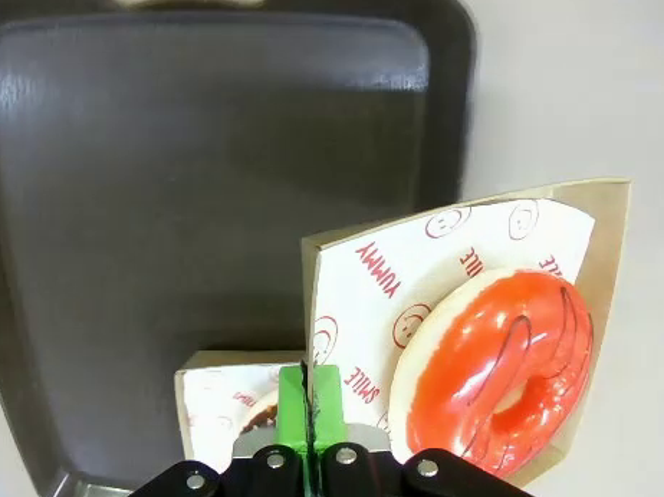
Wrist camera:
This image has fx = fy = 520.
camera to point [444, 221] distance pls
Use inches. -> Roughly 5.8 in from the viewpoint.
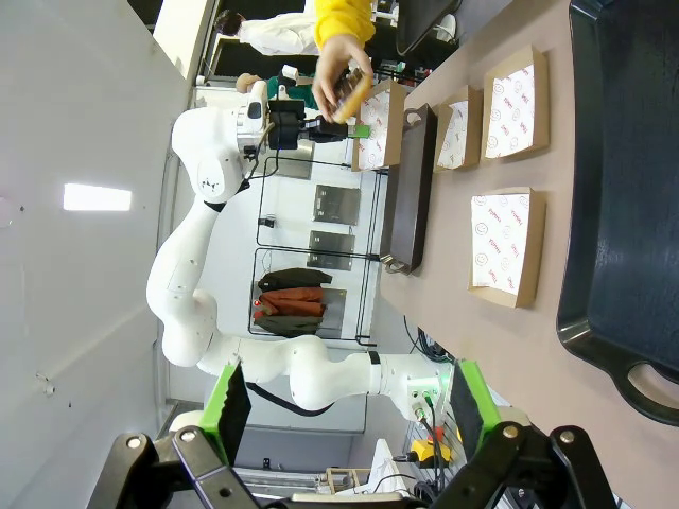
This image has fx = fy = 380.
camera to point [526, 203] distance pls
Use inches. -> Roughly 16.7 in from the viewpoint.
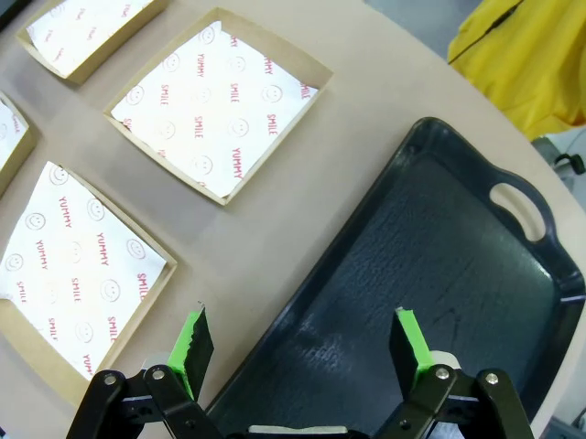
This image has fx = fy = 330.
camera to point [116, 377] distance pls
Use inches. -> Roughly 3.3 in from the viewpoint.
